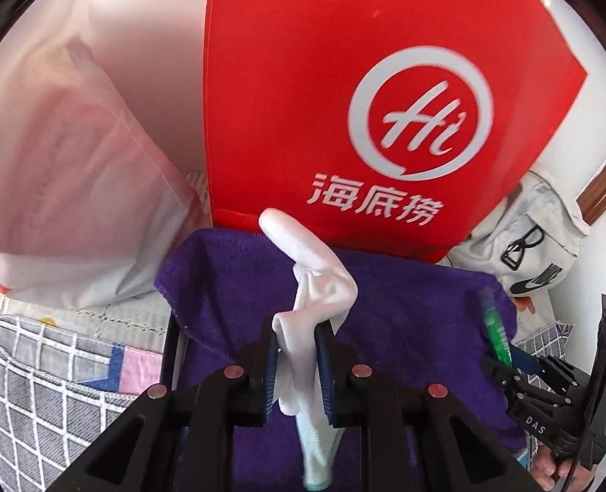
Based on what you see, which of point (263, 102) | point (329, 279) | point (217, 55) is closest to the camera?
point (217, 55)

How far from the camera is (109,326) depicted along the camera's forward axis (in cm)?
14.7

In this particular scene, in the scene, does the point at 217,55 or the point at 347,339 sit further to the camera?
the point at 347,339

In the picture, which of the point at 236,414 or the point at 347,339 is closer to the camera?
the point at 236,414

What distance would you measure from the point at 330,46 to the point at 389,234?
0.473ft

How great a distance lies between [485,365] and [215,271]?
257mm

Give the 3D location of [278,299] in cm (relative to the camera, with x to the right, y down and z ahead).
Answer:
(-1.9, 4.2, 19.2)

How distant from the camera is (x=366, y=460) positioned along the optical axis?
39mm

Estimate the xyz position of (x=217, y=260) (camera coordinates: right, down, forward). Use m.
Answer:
(-0.064, 0.010, 0.178)

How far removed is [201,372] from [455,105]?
22.3cm

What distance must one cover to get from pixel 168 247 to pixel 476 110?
0.710 ft

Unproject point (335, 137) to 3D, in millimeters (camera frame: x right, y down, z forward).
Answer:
(17, -56, 121)

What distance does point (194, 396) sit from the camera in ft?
0.211

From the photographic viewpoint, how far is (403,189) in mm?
150

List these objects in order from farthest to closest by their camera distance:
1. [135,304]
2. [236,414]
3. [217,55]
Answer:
1. [135,304]
2. [217,55]
3. [236,414]

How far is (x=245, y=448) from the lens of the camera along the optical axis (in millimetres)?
126

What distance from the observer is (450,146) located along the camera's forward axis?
0.386ft

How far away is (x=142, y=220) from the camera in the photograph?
0.444ft

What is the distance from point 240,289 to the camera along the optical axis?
18.6cm

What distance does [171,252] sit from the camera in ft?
0.549

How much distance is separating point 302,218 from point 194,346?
0.390ft

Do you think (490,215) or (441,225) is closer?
(441,225)

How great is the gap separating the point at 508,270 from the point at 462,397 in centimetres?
15.5
